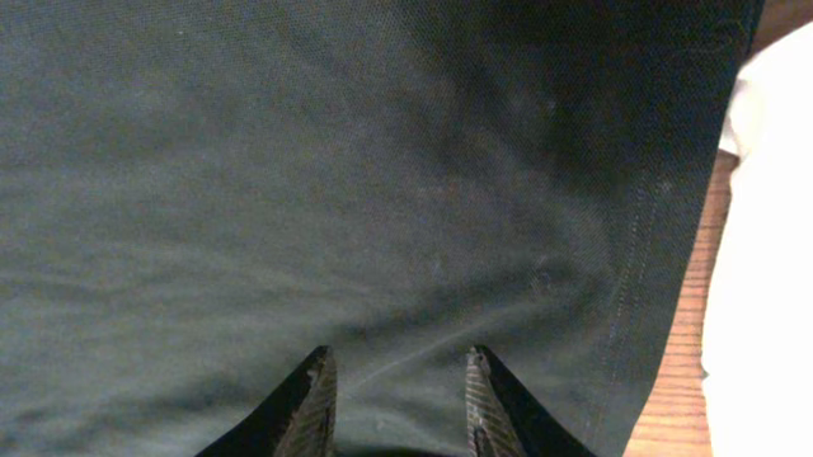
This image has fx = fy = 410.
gripper-frame vertical shift to the black fabric garment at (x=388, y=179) (centimetres; positive means down) ... -2.9
the white cloth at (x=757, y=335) from gripper fingertips (centimetres) ... 11.3
gripper lateral delta to the black fabric garment (centimetres; count right as positive) ... -0.5
fingertips to the black fabric garment along approach axis (centimetres) ... 5.6
